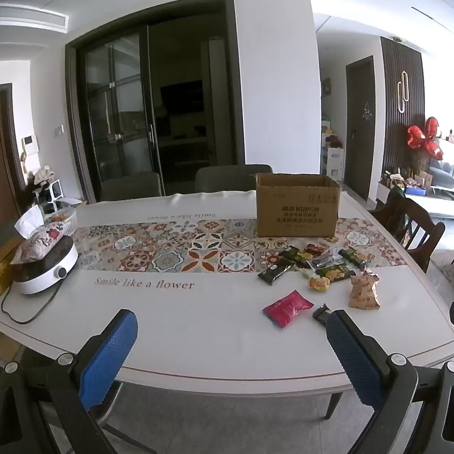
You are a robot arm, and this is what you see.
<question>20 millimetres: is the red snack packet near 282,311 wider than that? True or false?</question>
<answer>True</answer>
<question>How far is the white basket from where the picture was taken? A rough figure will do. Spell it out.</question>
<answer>Seven hundred ninety-six millimetres</answer>
